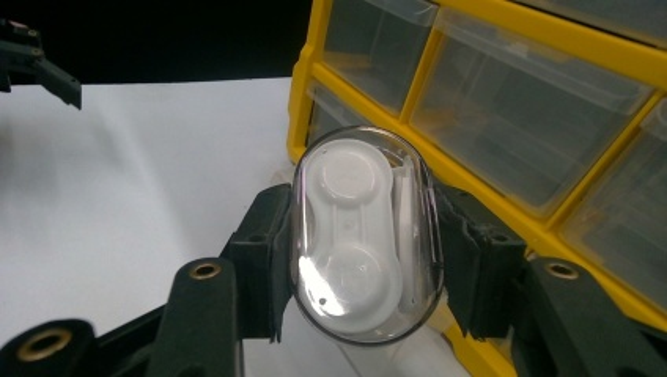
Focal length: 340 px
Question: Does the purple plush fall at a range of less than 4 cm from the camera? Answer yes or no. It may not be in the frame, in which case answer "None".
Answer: None

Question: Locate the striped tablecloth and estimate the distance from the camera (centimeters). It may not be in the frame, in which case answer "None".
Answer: None

Question: Give a pixel on a white insert, and its distance along the optical axis in centimeters. It may not be in the frame, in which case answer "None".
Answer: (362,236), 8 cm

